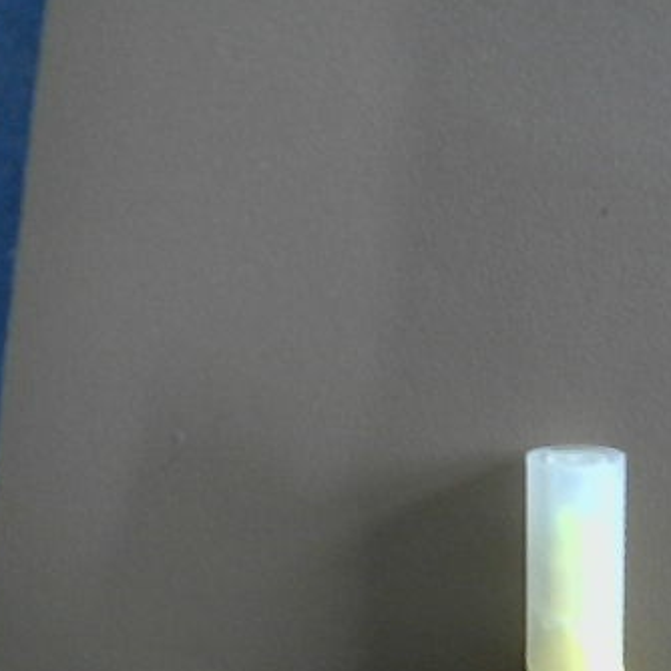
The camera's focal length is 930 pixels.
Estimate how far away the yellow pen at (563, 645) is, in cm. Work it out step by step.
True size ≈ 1.5 cm
Endpoints: (527, 645), (621, 645)
Size in pixels = 621 - 527 = 94 px
Depth = focal length · true size / size in pixels = 930 · 1.5 / 94 = 14.8 cm
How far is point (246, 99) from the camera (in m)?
0.15
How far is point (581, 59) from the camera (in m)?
0.14
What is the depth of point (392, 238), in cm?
14.8
